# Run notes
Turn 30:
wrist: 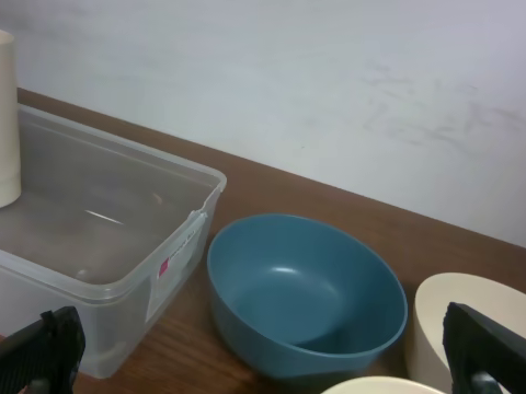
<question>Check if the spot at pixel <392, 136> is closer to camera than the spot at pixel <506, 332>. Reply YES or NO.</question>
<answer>NO</answer>
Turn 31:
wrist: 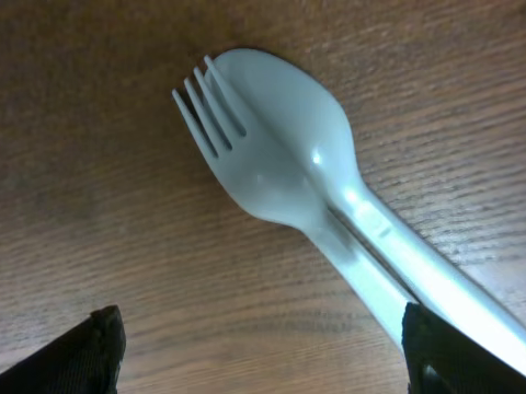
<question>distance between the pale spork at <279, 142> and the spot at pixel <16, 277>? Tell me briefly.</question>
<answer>roughly 10.6 cm</answer>
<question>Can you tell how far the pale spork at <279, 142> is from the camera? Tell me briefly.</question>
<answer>Around 10.7 cm.</answer>
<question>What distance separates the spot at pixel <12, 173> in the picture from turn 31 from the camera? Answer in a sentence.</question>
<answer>It's 11.4 cm away.</answer>
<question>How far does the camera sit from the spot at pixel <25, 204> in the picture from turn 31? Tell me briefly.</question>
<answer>11.7 cm from the camera.</answer>
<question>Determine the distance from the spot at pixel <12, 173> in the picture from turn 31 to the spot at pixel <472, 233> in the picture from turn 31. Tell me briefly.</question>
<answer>Best guess: 15.5 cm.</answer>
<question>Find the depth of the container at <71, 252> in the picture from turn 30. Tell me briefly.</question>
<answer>Roughly 34.3 cm from the viewpoint.</answer>
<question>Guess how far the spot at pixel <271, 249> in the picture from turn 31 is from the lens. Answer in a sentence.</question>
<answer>It's 12.3 cm away.</answer>
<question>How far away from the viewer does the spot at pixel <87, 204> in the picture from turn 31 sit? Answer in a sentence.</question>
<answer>It's about 11.7 cm away.</answer>
